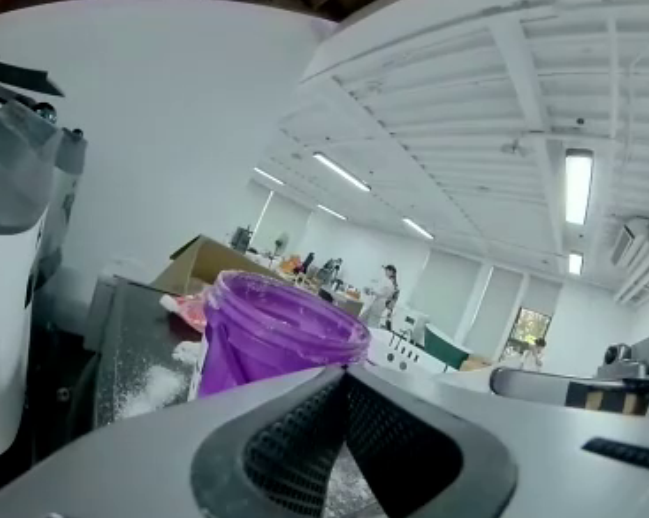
**Question:** The spot at column 349, row 253 is how far from the tub at column 276, row 329?
**Answer:** roughly 5.34 m

**Question:** Find the depth of the tub at column 276, row 329.
**Answer:** roughly 0.19 m

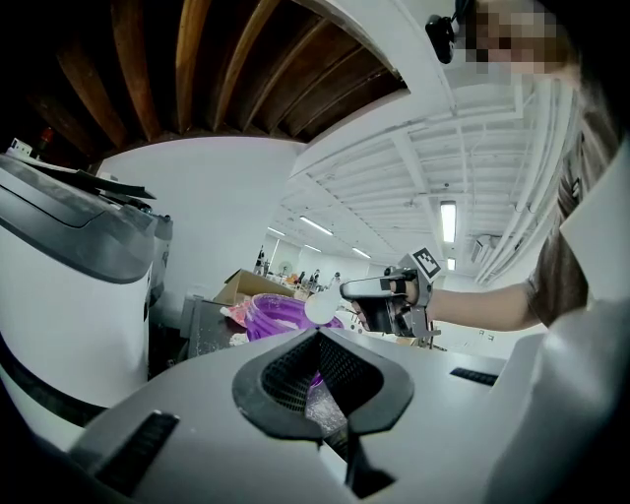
**Question:** The spot at column 391, row 157 is how far from the scoop at column 320, row 307?
**Answer:** roughly 2.03 m

**Question:** Find the depth of the spot at column 387, row 300.
**Answer:** roughly 0.23 m

